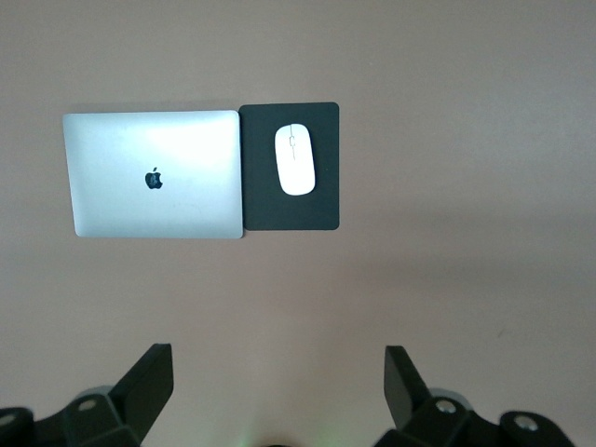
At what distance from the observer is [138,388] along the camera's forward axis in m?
0.118

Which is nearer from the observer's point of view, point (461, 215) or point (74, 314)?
point (461, 215)

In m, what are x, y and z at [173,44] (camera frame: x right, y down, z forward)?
(-0.205, -0.296, 0.578)

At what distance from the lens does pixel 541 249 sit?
1.964ft

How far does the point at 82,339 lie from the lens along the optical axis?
2.239 ft

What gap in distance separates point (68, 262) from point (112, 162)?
0.683ft

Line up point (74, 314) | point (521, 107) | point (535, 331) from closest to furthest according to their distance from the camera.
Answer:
point (521, 107) → point (535, 331) → point (74, 314)

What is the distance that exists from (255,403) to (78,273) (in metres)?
0.409

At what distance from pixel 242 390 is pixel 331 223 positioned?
1.181 feet

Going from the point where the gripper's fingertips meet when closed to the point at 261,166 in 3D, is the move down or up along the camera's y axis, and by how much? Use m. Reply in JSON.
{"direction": "up", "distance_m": 0.165}

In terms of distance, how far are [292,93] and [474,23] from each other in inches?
11.64

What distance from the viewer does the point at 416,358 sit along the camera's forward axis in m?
0.647

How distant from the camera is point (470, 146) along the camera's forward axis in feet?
1.895

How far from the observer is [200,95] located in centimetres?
58.9

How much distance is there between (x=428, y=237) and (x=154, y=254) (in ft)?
1.576

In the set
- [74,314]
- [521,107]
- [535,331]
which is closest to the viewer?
[521,107]

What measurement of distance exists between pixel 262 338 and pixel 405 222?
1.080ft

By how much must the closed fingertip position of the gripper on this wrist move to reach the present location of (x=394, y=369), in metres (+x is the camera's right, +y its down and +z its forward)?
(0.046, -0.009, -0.029)

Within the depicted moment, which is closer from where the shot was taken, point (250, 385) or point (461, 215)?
point (461, 215)

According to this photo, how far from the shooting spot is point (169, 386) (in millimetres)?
151

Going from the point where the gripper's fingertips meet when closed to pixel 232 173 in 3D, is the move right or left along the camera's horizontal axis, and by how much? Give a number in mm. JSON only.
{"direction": "left", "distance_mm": 104}

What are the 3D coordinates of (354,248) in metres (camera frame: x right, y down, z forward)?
(0.091, 0.035, 0.619)

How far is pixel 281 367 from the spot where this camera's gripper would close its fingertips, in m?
0.540

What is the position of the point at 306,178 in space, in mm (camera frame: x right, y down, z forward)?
(9, -79, 584)

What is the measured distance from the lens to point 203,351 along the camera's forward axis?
67.1 centimetres

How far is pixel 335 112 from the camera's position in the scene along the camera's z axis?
581 millimetres

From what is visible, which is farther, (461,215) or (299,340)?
(299,340)
